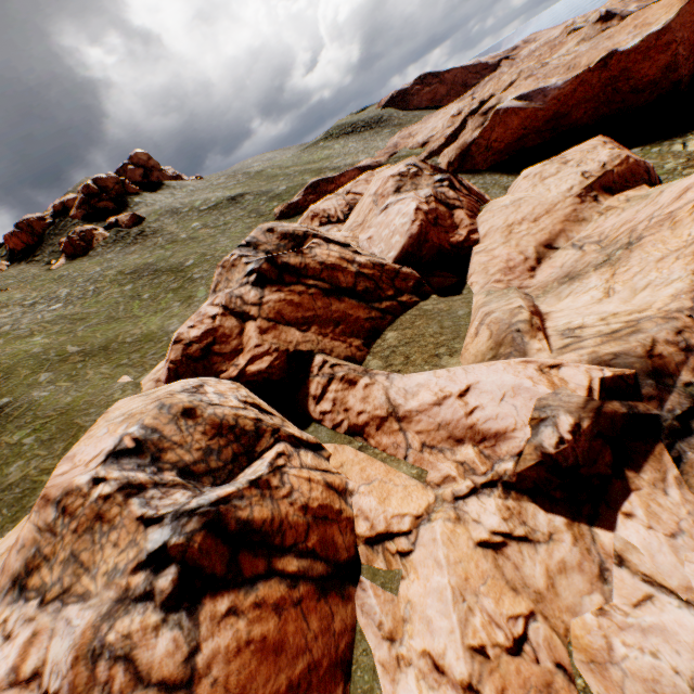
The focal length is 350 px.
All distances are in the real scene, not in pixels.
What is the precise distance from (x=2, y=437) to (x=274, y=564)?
73.4ft

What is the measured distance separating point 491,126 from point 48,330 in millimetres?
49111

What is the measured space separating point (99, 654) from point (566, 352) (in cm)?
1704

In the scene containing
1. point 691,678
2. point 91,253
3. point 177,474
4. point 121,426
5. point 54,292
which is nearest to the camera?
point 691,678

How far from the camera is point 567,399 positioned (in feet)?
39.9

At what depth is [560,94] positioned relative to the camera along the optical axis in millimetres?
35781

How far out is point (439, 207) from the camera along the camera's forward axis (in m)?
26.8

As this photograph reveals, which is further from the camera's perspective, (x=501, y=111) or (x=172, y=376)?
(x=501, y=111)

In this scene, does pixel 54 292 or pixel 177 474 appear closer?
pixel 177 474

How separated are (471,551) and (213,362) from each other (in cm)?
1508

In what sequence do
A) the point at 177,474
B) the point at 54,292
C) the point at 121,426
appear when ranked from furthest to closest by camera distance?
1. the point at 54,292
2. the point at 121,426
3. the point at 177,474

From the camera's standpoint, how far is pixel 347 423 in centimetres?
1672

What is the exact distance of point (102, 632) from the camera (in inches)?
299

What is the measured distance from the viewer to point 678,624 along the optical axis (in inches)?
328

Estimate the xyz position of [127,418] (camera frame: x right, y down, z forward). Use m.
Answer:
(-8.15, 2.64, 12.88)

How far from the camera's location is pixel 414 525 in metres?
12.2

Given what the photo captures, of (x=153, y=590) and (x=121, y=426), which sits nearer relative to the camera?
(x=153, y=590)

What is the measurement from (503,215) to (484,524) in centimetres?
2200

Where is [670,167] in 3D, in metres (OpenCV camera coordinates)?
(26.29, -14.58, 28.19)

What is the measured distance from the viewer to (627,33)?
120ft

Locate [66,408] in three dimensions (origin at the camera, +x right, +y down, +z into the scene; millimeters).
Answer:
(-18378, 4017, 22750)

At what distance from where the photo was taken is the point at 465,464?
13102 mm

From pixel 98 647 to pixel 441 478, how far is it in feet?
35.6
